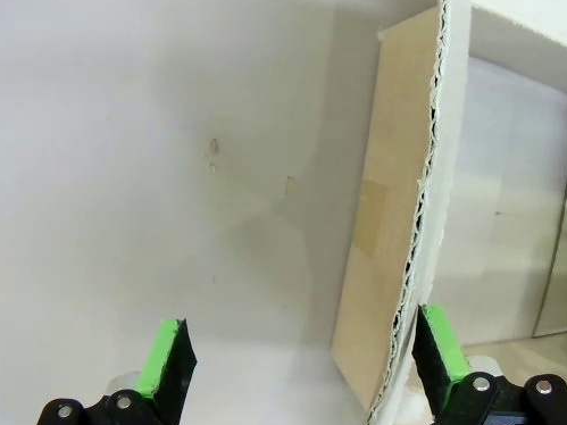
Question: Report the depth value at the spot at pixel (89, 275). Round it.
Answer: 10 in

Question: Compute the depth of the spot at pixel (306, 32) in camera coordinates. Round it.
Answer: 10 in

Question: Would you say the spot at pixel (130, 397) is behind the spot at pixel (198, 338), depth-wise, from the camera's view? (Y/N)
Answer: N

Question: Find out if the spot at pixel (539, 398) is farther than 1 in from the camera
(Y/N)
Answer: Y

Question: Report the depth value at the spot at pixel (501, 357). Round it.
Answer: 13 in

